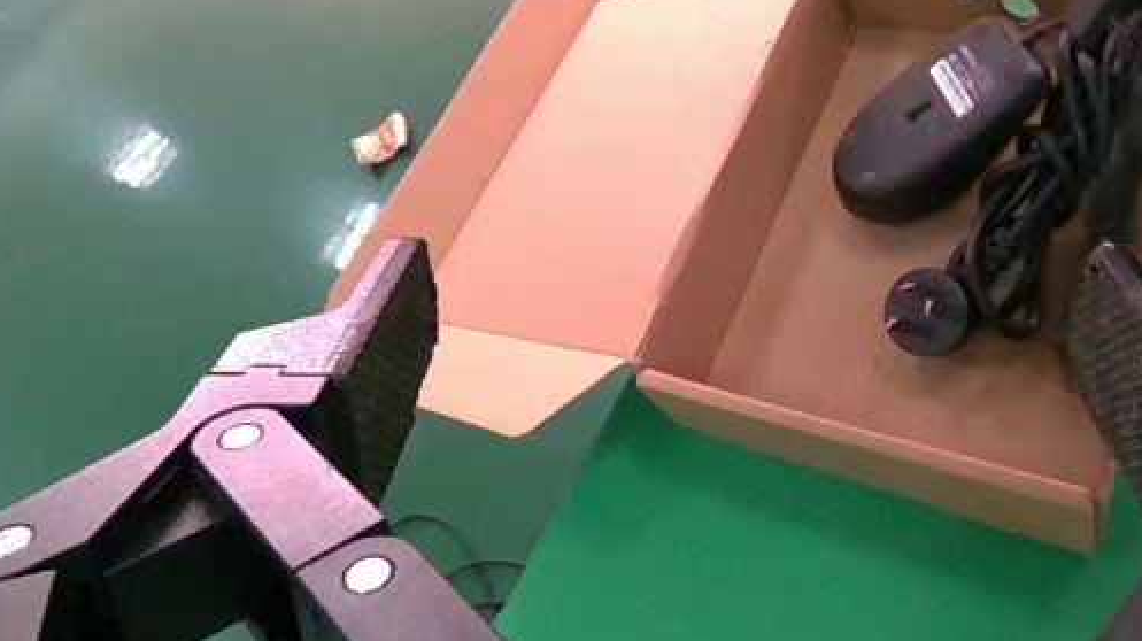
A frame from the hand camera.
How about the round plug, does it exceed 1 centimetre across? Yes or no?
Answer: Yes
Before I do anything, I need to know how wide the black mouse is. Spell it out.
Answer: Five centimetres
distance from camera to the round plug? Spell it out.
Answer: Forty centimetres
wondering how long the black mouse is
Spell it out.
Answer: Ten centimetres
